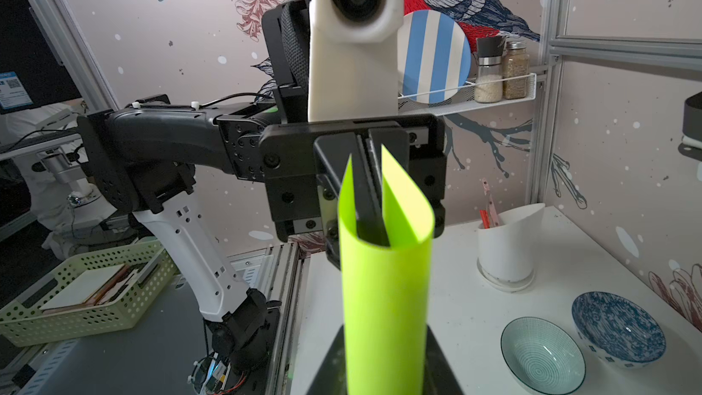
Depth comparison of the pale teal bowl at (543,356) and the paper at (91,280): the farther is the paper.
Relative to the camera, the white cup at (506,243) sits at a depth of 54 cm.
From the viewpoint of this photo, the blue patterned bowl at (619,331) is 48 cm away.
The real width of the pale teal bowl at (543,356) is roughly 11 cm.
